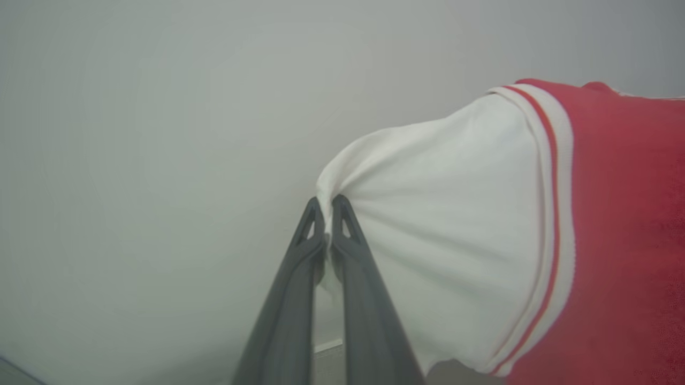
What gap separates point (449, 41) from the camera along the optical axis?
0.341 m

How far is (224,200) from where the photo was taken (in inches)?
15.44

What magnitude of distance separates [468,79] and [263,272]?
460mm

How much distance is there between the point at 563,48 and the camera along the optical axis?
37.0 centimetres

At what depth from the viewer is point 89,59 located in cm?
28.4

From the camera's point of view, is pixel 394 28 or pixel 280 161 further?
pixel 280 161

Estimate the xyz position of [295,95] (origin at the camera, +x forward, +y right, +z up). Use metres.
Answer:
(0.340, -0.059, 0.116)

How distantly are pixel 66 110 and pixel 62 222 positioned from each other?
0.578ft

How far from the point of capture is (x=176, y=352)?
0.517 m

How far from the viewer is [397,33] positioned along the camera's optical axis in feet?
1.071

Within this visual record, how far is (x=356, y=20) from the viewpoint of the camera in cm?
31.3

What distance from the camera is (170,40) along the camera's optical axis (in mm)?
290

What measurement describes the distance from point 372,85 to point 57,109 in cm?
39.3

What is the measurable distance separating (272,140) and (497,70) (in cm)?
33.6

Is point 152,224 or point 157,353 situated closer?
point 152,224

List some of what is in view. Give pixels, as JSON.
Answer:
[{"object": "white sleeve", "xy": [439, 229]}]

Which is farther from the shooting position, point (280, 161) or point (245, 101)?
point (280, 161)

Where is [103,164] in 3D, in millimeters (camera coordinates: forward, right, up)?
(338, -316, 27)
